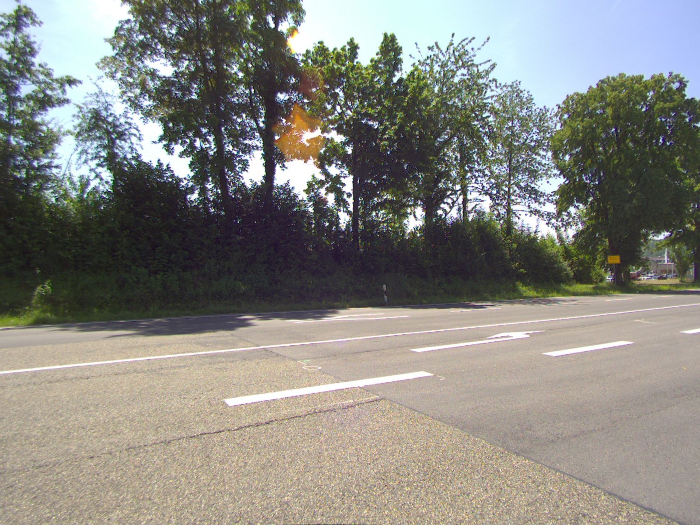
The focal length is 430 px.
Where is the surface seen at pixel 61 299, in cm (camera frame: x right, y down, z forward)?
(-1007, 126, 1462)

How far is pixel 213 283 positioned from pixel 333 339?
1101cm

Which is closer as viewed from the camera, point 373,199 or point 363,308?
point 363,308

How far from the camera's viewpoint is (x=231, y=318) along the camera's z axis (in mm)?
11580

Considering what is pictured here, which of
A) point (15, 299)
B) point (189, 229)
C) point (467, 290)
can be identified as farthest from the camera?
point (467, 290)

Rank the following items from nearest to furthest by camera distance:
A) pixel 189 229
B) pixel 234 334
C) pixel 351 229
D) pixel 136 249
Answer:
1. pixel 234 334
2. pixel 136 249
3. pixel 189 229
4. pixel 351 229

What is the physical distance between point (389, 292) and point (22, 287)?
16370mm

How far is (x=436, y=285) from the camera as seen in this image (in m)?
26.6

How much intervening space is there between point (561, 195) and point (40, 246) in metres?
38.6

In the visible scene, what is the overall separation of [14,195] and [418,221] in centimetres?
2391

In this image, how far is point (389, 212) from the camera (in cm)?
2973

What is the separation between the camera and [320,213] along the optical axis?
2486cm

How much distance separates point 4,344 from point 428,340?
7863 mm

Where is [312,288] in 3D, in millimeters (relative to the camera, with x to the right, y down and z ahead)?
(-1845, 1211, 20965)

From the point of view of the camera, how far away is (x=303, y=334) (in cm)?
899

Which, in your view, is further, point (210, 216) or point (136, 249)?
point (210, 216)

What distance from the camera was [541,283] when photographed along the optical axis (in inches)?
1330

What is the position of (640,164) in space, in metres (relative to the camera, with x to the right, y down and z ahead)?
(26.46, -8.62, 40.52)

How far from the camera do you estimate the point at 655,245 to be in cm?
6172

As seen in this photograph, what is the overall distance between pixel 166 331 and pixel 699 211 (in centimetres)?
6932

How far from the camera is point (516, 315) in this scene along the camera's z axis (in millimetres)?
13413

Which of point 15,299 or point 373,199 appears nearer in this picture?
point 15,299

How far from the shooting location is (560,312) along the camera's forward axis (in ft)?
47.6
